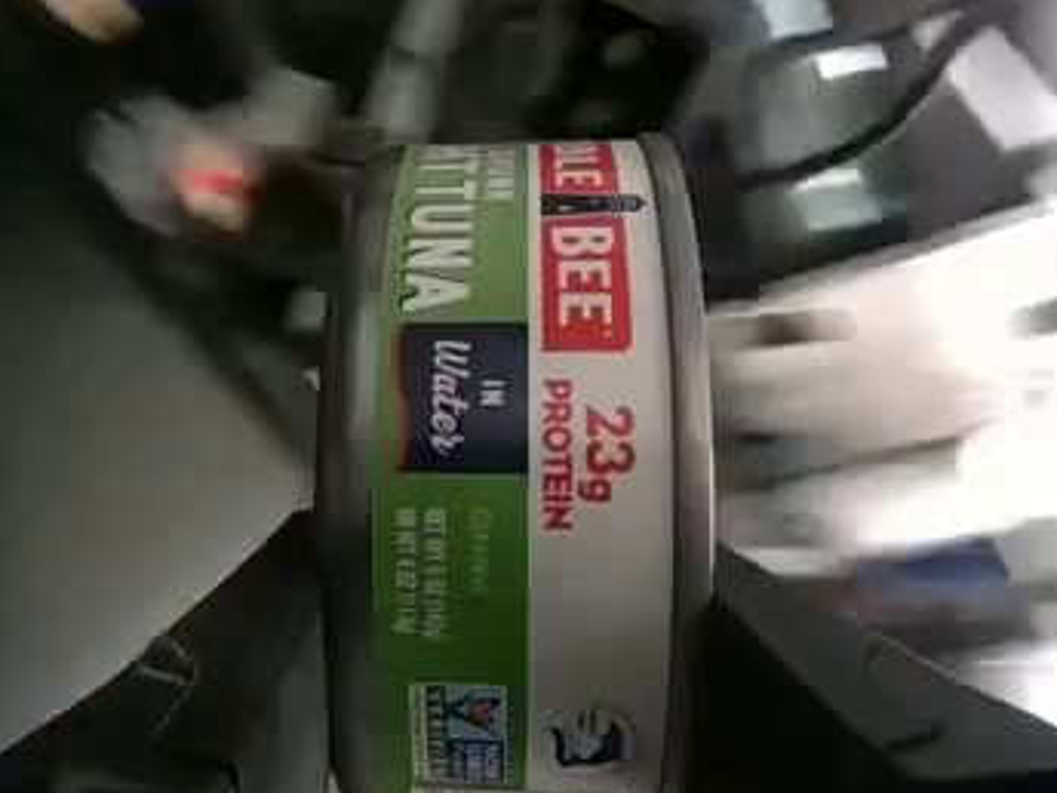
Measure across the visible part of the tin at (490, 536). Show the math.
Real span: about 3.4 cm
Edges: (322, 542), (715, 530)
Apparent span = sqrt((715 - 322)^2 + (542 - 530)^2) = 393 px
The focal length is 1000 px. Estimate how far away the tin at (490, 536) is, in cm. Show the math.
Distance = focal length * real span / apparent span = 1000 * 3.4 / 393 = 8.7 cm
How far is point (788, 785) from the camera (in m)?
0.07
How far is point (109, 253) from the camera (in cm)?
58.3
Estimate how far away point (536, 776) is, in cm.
9.1
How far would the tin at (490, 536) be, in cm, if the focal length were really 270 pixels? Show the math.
Distance = focal length * real span / apparent span = 270 * 3.4 / 393 = 2.3 cm
